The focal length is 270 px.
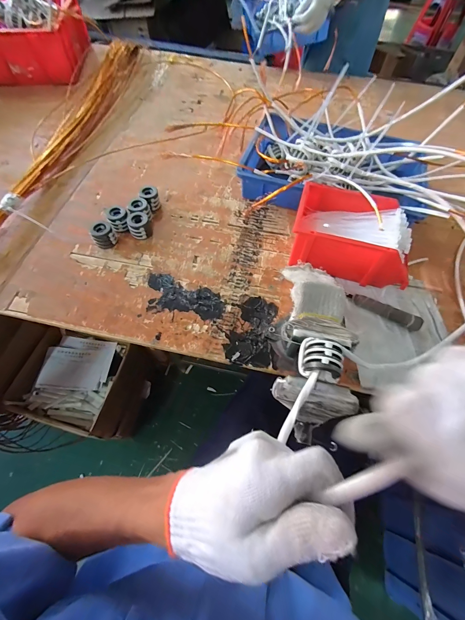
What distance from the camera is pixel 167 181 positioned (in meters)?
0.763

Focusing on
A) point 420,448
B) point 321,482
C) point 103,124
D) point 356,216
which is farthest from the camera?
point 103,124

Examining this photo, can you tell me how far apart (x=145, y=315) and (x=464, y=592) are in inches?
39.85

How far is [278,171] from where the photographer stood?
2.266 ft

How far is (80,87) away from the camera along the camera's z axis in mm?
961

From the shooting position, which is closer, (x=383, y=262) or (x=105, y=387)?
(x=383, y=262)

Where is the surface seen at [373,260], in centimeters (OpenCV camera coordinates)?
(27.2, -9.6, 52.6)

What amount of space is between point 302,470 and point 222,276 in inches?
18.18

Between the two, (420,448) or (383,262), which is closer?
(420,448)

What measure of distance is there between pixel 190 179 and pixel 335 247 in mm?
461

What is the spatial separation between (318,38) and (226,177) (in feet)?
3.002

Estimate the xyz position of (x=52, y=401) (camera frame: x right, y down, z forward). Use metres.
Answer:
(-0.625, 0.317, 0.944)

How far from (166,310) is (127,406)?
2.143 ft

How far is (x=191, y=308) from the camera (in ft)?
1.834

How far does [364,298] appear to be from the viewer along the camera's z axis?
21.94 inches

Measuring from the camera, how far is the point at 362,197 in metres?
0.575

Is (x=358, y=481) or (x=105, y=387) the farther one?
(x=105, y=387)

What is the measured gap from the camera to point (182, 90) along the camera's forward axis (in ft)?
3.300

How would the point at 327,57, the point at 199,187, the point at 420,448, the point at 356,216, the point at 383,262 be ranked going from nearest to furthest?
the point at 420,448 → the point at 383,262 → the point at 356,216 → the point at 199,187 → the point at 327,57

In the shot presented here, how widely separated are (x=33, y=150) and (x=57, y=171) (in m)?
0.175

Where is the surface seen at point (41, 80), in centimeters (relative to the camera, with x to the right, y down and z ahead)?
(-73.6, -88.1, 104.8)

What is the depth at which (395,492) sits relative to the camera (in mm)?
1028

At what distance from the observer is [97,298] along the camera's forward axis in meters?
0.567
